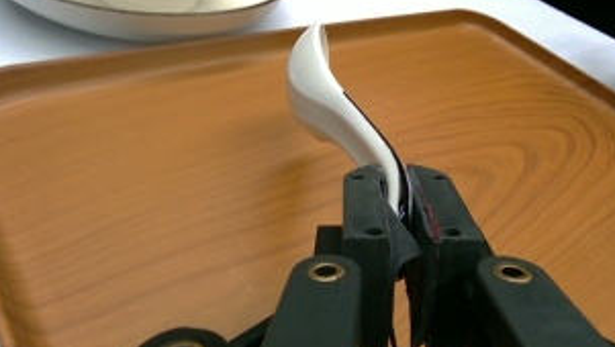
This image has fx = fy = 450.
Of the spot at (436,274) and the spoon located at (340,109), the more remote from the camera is the spoon located at (340,109).
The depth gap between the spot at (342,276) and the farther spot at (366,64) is two hundred seventy millimetres.
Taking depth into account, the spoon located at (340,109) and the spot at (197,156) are one hundred four millimetres apart.
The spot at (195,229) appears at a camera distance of two hundred two millimetres.
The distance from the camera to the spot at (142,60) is two hundred seventy-seven millimetres.
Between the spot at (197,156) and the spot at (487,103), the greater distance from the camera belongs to the spot at (487,103).
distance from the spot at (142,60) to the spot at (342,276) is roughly two hundred forty-seven millimetres
